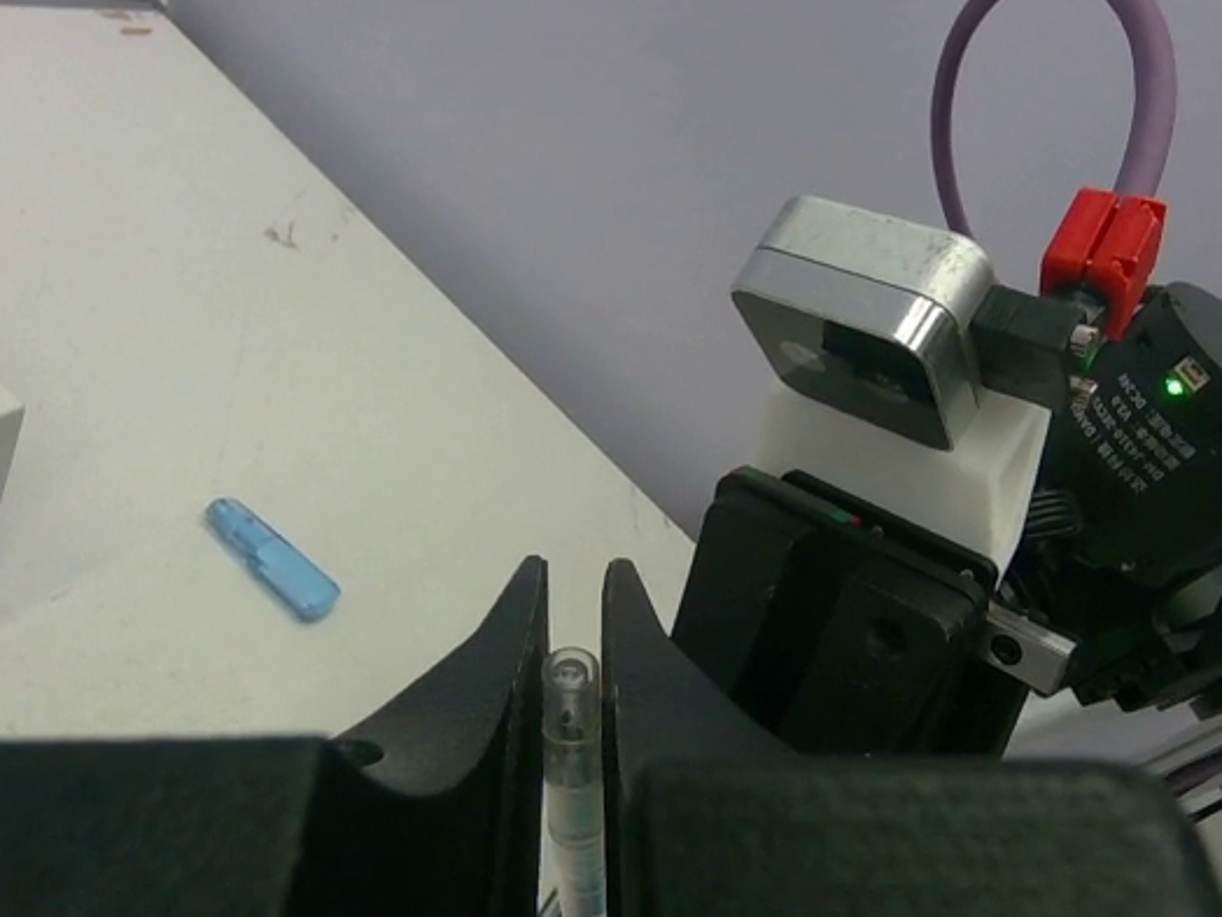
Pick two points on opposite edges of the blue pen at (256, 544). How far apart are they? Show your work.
Physical span ≈ 8.7 cm
Opposite edges: (211, 501), (327, 610)
Span in the image = √((327 - 211)² + (610 - 501)²) = 159 px
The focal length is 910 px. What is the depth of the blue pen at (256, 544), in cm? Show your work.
Distance from the camera = focal length × physical span / span in the image = 910 × 8.7 / 159 = 49.8 cm
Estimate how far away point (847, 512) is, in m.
0.191
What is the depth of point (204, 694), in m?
0.435
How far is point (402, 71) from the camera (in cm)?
74.1
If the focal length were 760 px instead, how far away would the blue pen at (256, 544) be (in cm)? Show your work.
Distance from the camera = focal length × physical span / span in the image = 760 × 8.7 / 159 = 41.6 cm
